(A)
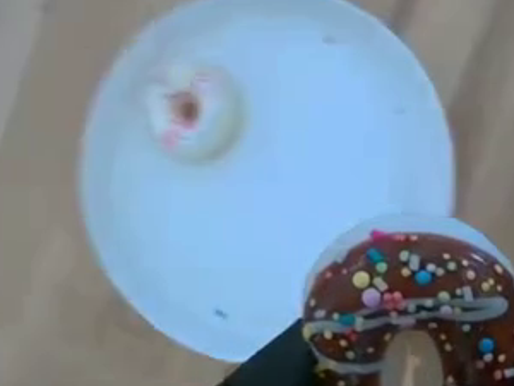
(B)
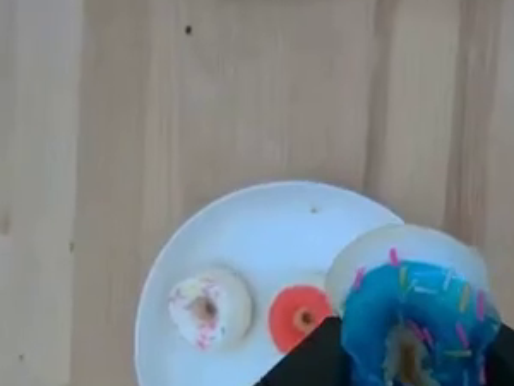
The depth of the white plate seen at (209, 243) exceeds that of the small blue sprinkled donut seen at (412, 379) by 25.0 cm.
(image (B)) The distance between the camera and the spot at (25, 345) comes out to 39.6 cm.
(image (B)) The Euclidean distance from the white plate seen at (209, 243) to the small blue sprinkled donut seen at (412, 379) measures 25.5 cm.
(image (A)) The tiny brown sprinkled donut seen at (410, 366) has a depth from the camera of 8.2 cm.
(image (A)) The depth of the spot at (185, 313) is 31.1 cm.
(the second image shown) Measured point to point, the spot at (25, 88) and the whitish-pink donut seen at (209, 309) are 19.2 cm apart.
